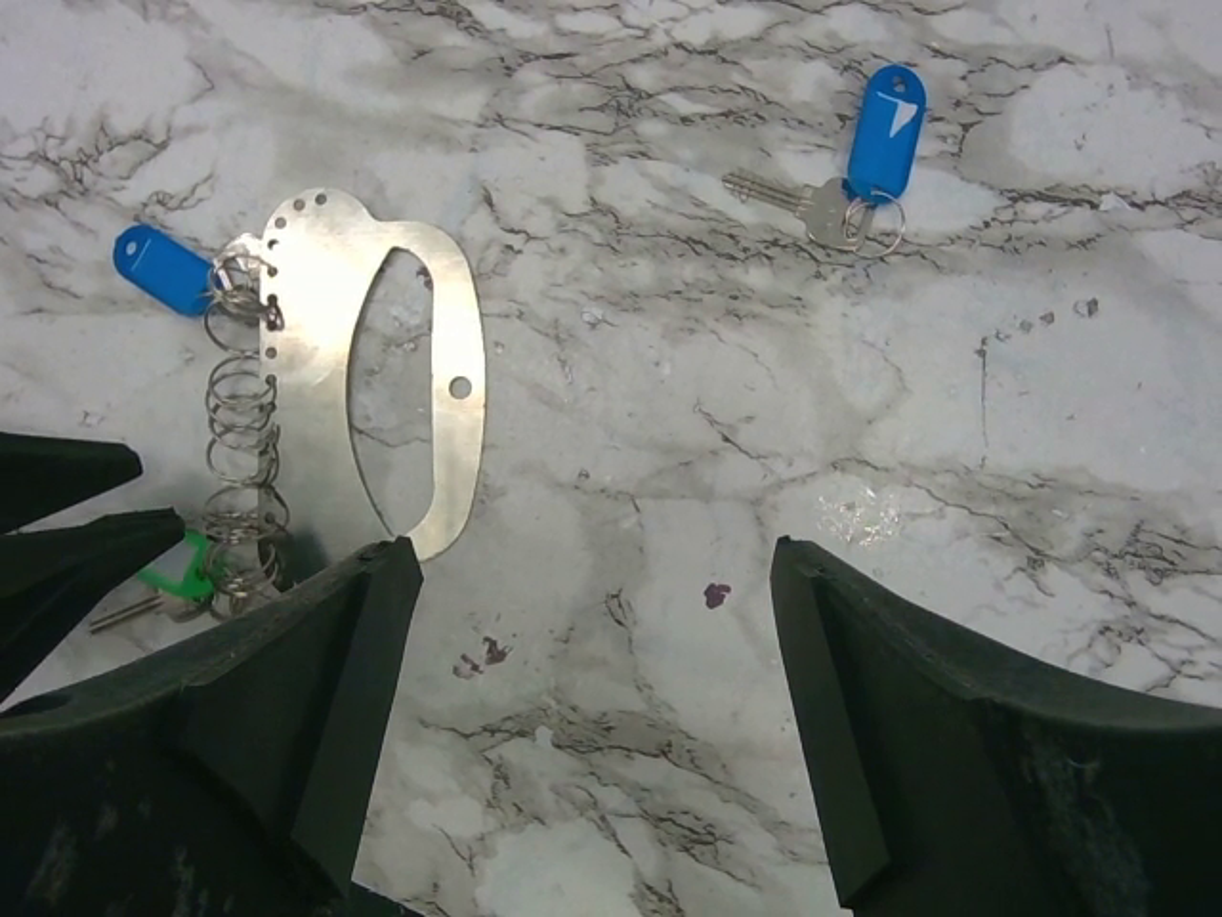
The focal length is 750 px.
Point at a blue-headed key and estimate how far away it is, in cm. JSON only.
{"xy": [892, 109], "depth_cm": 25.3}
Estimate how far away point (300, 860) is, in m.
0.099
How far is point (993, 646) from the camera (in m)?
0.089
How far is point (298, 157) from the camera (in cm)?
28.0
